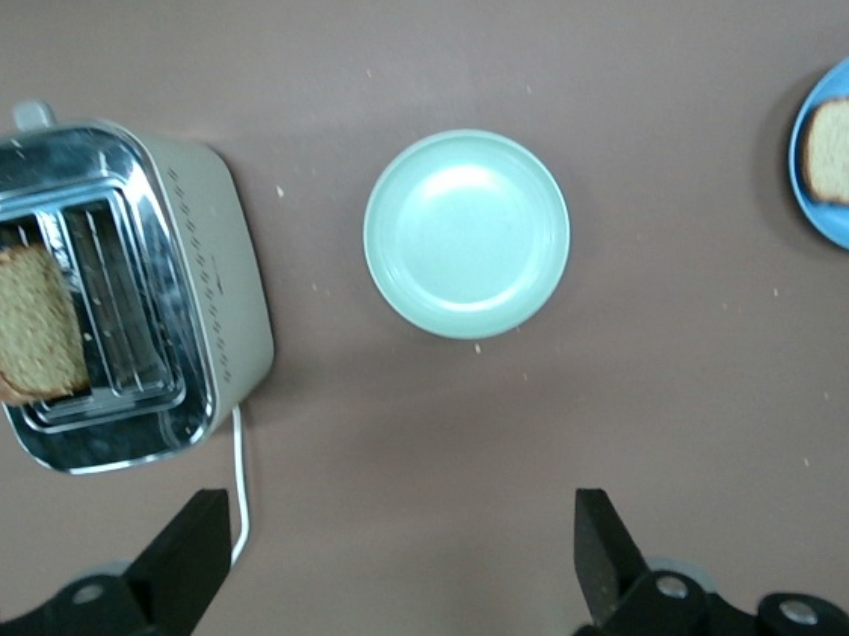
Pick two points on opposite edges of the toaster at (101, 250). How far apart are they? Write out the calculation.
Real size ≈ 24.5 cm
Endpoints: (62, 123), (166, 457)
Size in pixels = √((166 − 62)² + (457 − 123)²) = 350 px
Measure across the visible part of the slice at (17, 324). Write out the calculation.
Real size ≈ 10.1 cm
Endpoints: (0, 255), (36, 400)
Size in pixels = √((36 − 0)² + (400 − 255)²) = 149 px
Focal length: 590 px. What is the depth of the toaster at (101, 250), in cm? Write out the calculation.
Distance from the camera = focal length × real size ÷ size in pixels = 590 × 24.5 ÷ 350 = 41.3 cm
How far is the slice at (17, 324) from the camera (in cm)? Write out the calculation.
Distance from the camera = focal length × real size ÷ size in pixels = 590 × 10.1 ÷ 149 = 40.0 cm
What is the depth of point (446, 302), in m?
0.590
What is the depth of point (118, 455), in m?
0.427
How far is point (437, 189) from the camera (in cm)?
57.5
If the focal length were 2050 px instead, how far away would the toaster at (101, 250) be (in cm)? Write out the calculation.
Distance from the camera = focal length × real size ÷ size in pixels = 2050 × 24.5 ÷ 350 = 143.5 cm
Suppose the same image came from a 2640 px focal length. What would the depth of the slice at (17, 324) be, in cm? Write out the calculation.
Distance from the camera = focal length × real size ÷ size in pixels = 2640 × 10.1 ÷ 149 = 179.0 cm
